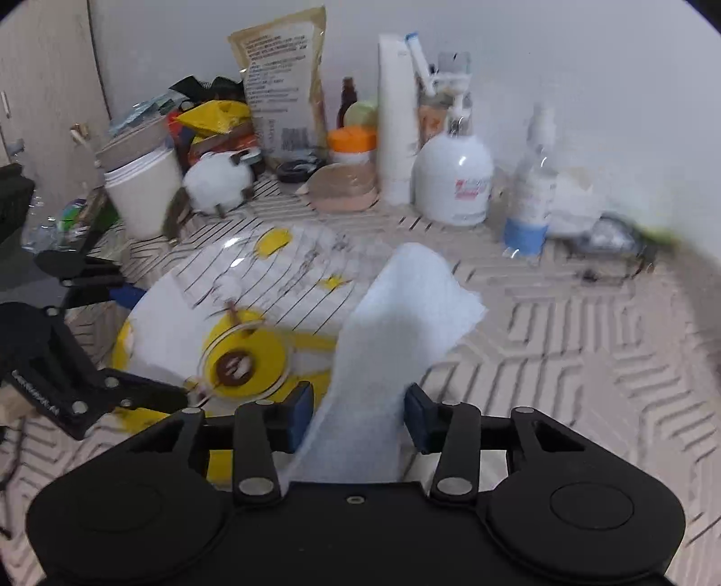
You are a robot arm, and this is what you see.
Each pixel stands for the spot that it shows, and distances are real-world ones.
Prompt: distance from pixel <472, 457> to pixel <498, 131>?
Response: About 44.1 centimetres, straight-line.

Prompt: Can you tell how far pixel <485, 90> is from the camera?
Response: Its depth is about 34.3 centimetres.

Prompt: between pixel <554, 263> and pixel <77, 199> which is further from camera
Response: Pixel <77, 199> is farther.

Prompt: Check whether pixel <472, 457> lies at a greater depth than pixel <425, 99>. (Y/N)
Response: N

